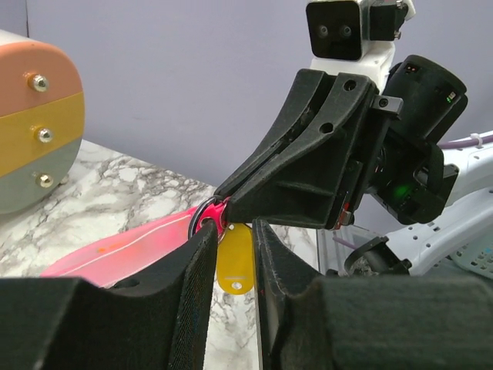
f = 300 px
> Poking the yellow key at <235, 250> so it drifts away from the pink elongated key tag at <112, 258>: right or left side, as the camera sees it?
left
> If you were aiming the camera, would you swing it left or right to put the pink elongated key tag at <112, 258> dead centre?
left
